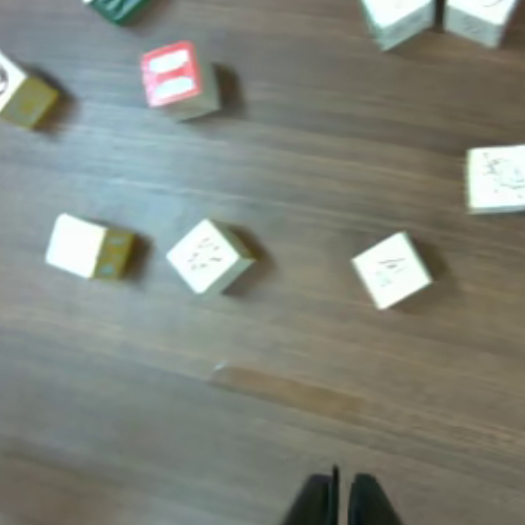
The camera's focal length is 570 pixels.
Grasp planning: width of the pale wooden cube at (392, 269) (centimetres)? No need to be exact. 3 centimetres
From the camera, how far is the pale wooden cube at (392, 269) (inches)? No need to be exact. It's roughly 12 inches from the lens.
